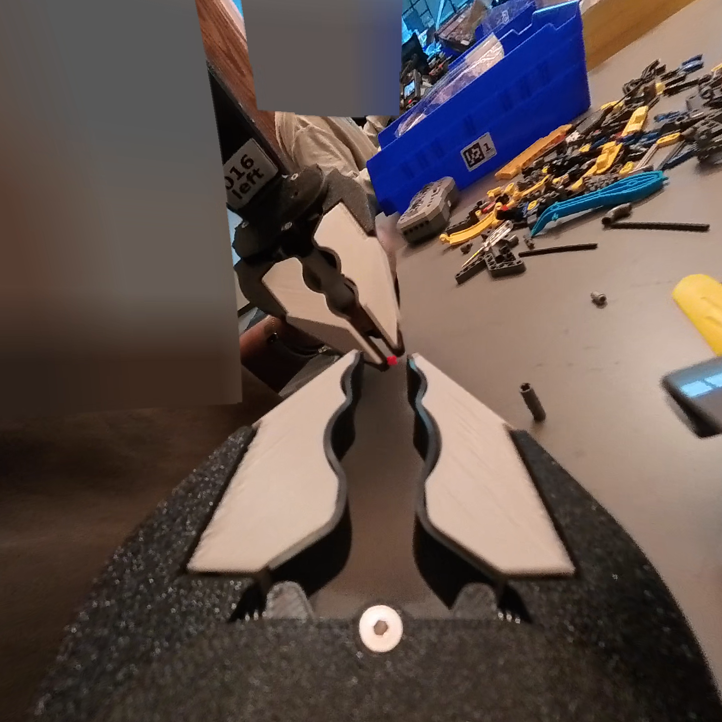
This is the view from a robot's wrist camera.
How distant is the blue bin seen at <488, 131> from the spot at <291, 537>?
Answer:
562 millimeters
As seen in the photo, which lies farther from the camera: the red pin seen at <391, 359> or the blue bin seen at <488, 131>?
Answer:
The blue bin
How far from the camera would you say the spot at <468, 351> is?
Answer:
272 millimeters
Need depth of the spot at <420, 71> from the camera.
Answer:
2323 millimeters
